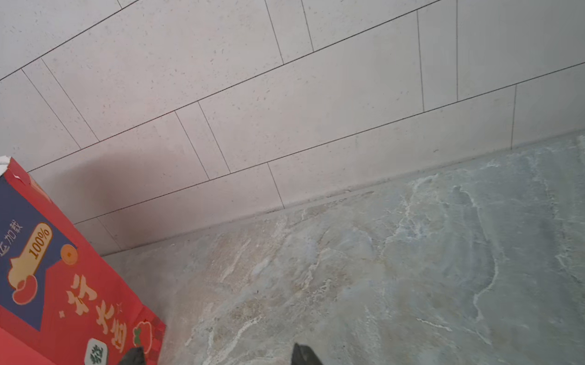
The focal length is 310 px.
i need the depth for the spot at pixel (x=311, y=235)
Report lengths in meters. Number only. 0.443
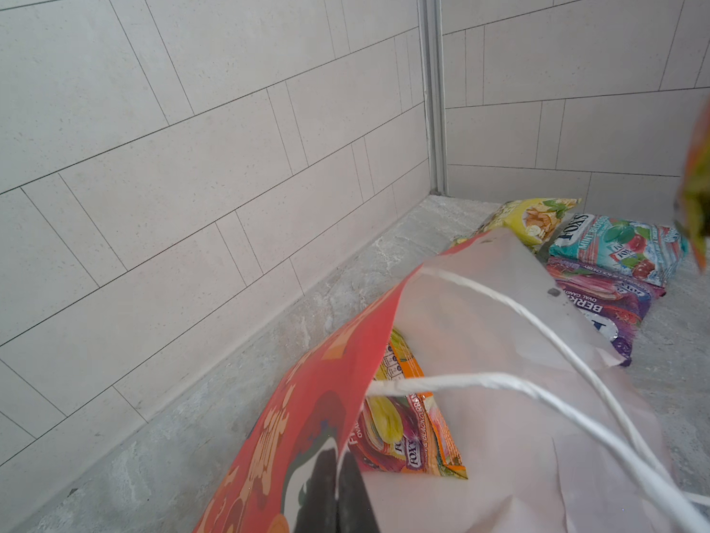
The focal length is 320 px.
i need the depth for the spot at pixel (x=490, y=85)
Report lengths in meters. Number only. 0.716
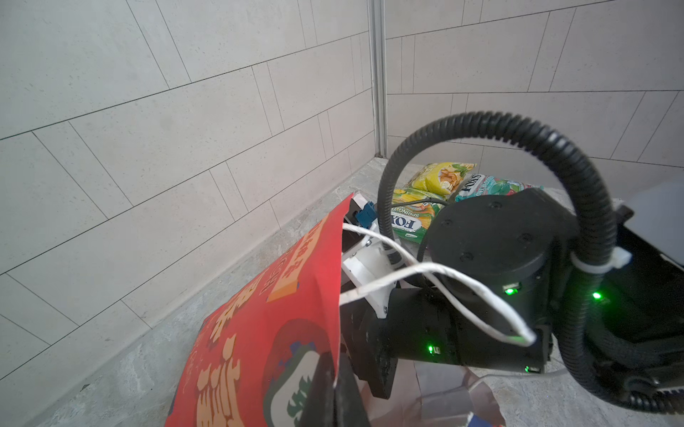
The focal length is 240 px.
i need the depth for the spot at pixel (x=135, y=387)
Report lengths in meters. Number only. 0.368
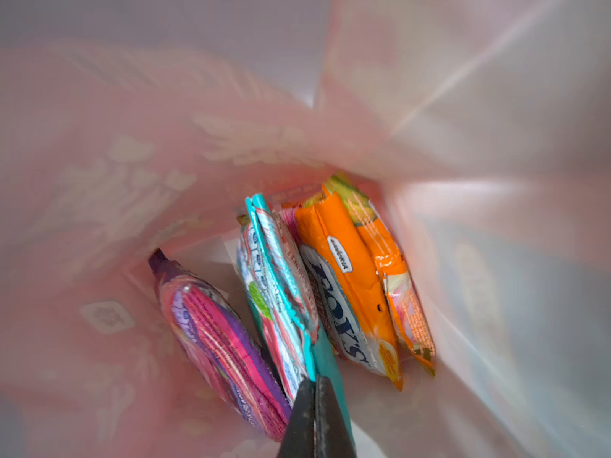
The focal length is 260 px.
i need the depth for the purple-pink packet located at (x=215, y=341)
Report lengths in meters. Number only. 0.149
